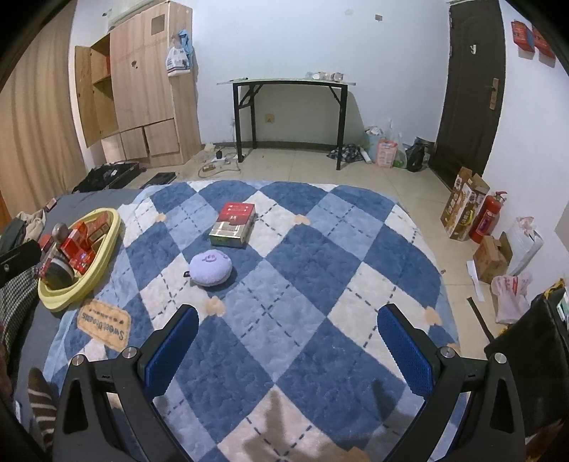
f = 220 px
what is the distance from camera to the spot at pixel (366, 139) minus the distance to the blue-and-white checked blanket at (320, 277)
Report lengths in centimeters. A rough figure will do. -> 144 centimetres.
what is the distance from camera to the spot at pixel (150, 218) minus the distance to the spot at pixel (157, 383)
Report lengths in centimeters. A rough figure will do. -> 36 centimetres.
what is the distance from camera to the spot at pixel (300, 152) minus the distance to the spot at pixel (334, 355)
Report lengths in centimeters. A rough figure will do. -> 169 centimetres.
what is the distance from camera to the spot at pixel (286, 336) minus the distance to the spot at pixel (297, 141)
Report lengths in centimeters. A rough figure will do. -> -174 centimetres.
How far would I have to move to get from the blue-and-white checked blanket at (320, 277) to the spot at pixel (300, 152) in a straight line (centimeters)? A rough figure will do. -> 185 centimetres.
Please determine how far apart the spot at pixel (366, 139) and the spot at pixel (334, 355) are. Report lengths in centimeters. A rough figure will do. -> 198 centimetres.
